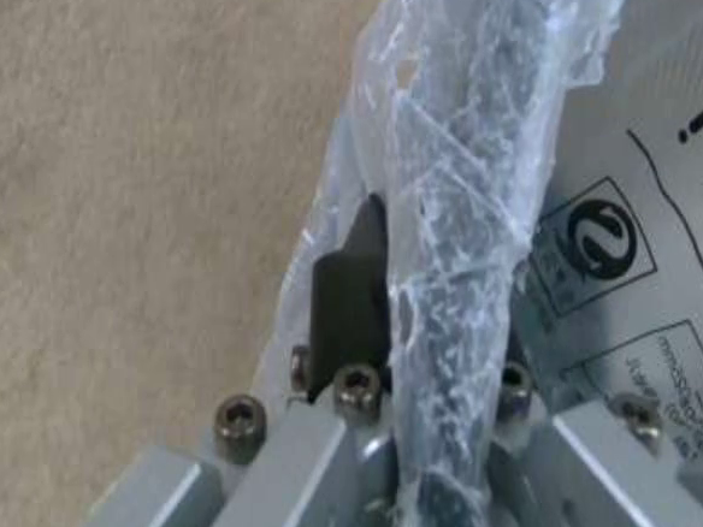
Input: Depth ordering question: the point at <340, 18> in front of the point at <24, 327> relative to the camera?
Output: nope
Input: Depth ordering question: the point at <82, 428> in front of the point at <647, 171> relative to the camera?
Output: nope
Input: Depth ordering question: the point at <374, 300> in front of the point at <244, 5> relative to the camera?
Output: yep
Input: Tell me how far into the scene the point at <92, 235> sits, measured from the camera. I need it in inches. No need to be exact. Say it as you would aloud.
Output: sixteen inches
